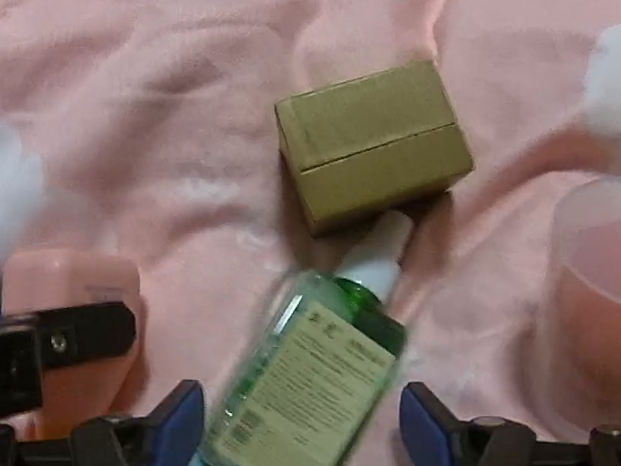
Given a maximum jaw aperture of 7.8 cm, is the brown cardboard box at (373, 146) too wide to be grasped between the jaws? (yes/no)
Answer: no
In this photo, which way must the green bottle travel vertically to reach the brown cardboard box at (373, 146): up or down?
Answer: up
